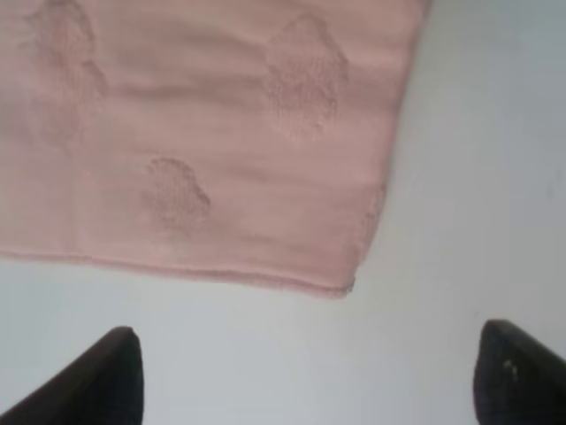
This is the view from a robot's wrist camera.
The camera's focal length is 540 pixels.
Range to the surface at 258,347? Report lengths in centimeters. 24 centimeters
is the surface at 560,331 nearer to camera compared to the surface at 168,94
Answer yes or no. No
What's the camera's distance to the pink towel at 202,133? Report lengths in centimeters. 20 centimeters
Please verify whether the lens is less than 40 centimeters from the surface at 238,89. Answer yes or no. Yes
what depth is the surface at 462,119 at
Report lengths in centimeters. 20 centimeters
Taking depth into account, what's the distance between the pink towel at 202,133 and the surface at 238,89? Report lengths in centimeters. 2 centimeters
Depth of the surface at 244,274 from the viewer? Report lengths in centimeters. 22 centimeters
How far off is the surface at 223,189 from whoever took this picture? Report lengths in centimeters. 21 centimeters
